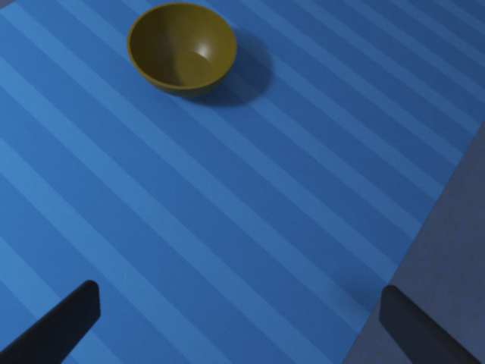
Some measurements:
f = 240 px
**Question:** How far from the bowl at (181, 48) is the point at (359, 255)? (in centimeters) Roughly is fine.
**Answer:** 31

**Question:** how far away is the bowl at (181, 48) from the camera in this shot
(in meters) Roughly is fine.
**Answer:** 0.29

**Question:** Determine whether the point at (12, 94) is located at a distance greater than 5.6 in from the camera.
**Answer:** Yes.

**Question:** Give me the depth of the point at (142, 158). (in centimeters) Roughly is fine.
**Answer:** 25

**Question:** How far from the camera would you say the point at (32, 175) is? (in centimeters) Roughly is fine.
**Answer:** 24

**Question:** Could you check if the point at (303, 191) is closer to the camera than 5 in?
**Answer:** No.

